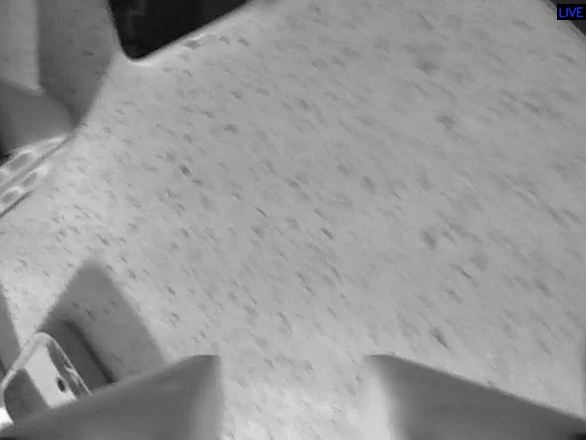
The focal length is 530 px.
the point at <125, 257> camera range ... 0.23 metres
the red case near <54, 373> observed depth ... 0.27 metres
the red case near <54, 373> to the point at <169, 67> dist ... 0.17 metres
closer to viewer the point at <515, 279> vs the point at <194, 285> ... the point at <515, 279>
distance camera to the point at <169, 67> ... 0.20 metres
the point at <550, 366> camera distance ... 0.16 metres
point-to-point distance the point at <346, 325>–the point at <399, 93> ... 0.08 metres
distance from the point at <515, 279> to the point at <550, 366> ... 0.03 metres
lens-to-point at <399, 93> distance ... 0.16 metres
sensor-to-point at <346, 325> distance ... 0.19 metres
